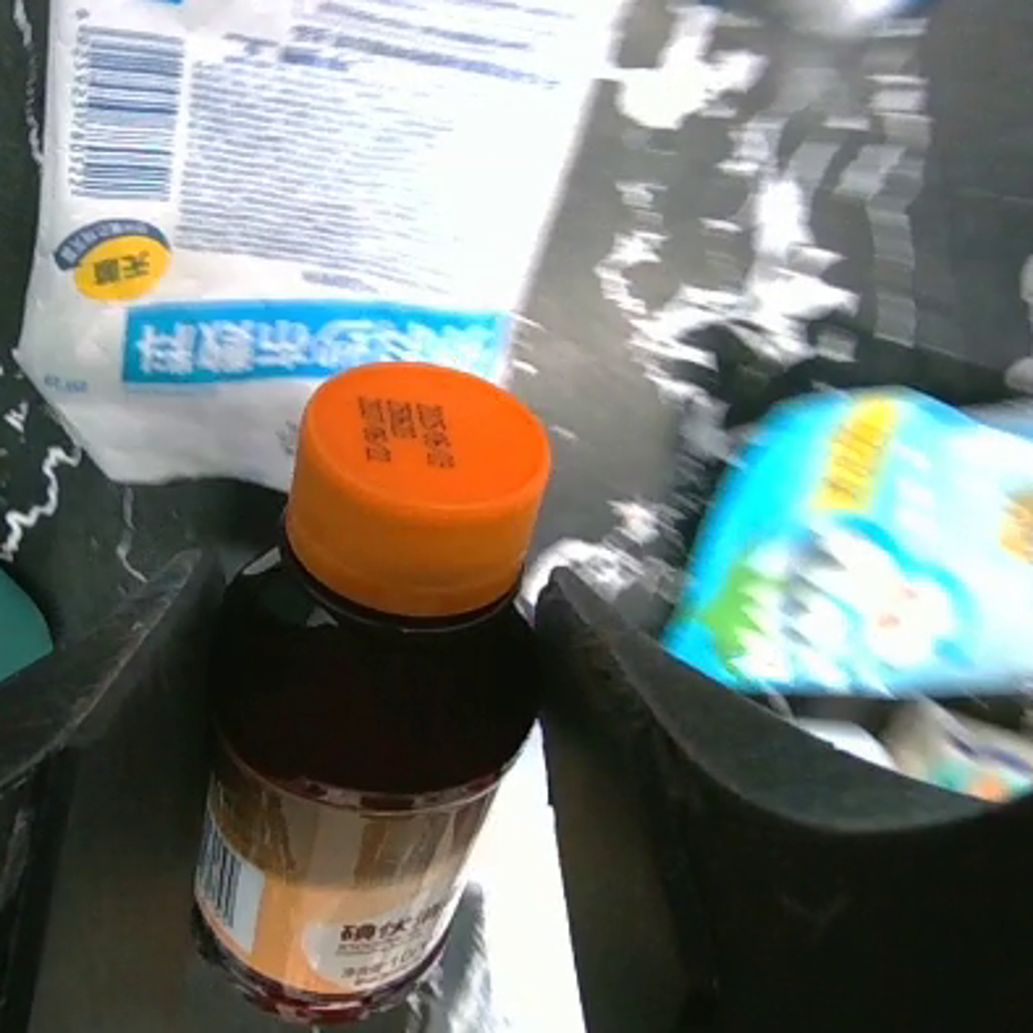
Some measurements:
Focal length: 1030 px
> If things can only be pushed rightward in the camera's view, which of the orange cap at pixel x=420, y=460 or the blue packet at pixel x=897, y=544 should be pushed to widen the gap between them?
the blue packet
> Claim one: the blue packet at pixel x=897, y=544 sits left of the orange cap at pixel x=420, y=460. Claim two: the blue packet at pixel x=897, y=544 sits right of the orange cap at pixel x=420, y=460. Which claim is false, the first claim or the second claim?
the first claim
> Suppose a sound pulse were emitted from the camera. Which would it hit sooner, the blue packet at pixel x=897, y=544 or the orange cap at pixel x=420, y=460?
the orange cap
